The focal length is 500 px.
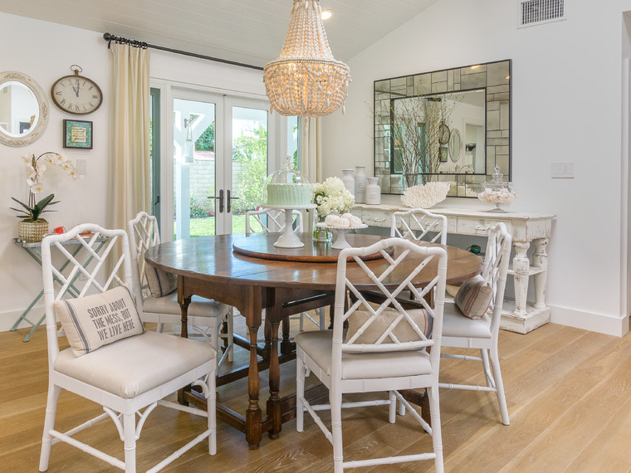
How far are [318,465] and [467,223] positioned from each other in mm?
2599

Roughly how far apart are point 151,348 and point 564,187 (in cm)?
338

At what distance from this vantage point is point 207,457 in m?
2.01

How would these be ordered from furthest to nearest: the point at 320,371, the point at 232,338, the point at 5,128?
the point at 5,128 > the point at 232,338 > the point at 320,371

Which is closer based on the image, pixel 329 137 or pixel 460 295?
pixel 460 295

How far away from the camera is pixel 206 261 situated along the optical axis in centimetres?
224

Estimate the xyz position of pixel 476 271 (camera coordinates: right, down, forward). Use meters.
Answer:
(0.68, 0.15, 2.14)

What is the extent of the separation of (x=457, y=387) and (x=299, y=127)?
3.75 meters

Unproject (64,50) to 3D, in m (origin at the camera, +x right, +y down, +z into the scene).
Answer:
(-1.91, -1.42, 3.80)

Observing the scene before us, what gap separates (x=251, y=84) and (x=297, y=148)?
855 mm

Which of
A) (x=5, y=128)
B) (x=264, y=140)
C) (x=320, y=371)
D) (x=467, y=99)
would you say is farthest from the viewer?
(x=264, y=140)

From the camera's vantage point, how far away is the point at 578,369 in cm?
303

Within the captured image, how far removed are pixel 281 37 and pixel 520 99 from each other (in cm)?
218

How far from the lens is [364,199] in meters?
5.11

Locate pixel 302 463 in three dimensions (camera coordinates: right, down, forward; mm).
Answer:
(-52, 896, 1977)

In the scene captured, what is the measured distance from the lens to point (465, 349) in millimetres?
3478

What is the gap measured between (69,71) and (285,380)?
2.88 metres

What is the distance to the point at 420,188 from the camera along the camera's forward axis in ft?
15.1

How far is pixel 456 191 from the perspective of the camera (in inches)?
179

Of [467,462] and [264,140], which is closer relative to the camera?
[467,462]

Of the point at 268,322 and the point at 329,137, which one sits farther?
the point at 329,137

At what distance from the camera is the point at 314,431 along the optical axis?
2248mm

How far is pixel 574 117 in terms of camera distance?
3881mm
